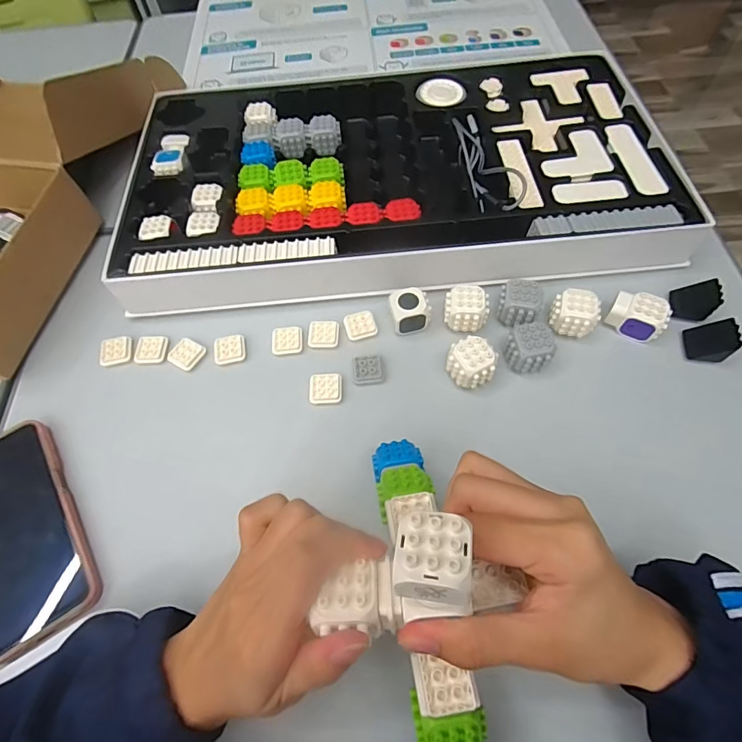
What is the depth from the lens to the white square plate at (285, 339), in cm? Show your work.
Edge pixels: (271, 341), (303, 341)
Actual size parallel to the image plane ≈ 2.9 cm
Size in pixels = 303 − 271 = 32 px
Focal length ≈ 440 px
Depth = focal length × actual size / size in pixels = 440 × 2.9 / 32 = 39.9 cm
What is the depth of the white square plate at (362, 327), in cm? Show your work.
Edge pixels: (345, 330), (375, 322)
Actual size parallel to the image plane ≈ 2.9 cm
Size in pixels = √((375 − 345)² + (330 − 322)²) = 31 px
Depth = focal length × actual size / size in pixels = 440 × 2.9 / 31 = 41.2 cm
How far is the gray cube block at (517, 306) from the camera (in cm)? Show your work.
Edge pixels: (519, 279), (519, 325)
Actual size parallel to the image plane ≈ 4.1 cm
Size in pixels = 325 − 279 = 46 px
Depth = focal length × actual size / size in pixels = 440 × 4.1 / 46 = 39.2 cm
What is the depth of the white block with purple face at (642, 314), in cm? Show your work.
Edge pixels: (612, 305), (667, 327)
Actual size parallel to the image plane ≈ 5.2 cm
Size in pixels = √((667 − 612)² + (327 − 305)²) = 59 px
Depth = focal length × actual size / size in pixels = 440 × 5.2 / 59 = 38.8 cm
